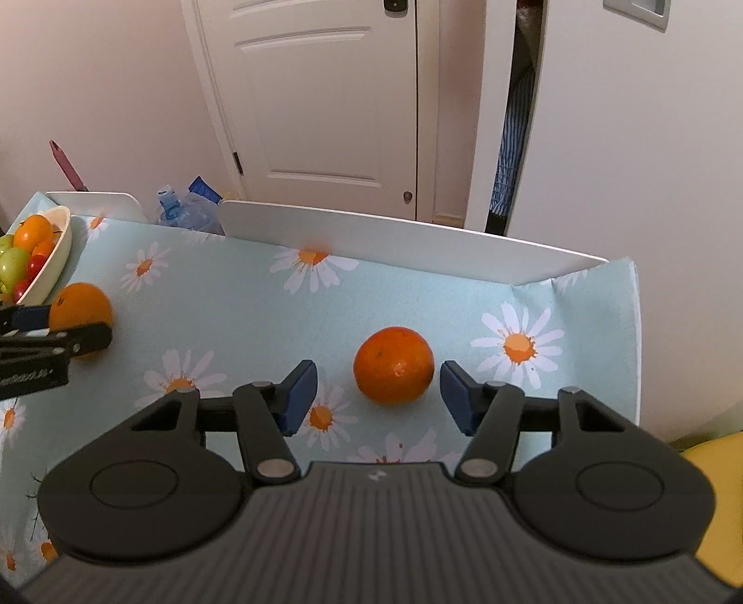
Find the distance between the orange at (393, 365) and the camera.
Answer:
15.4cm.
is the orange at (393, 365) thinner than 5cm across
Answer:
Yes.
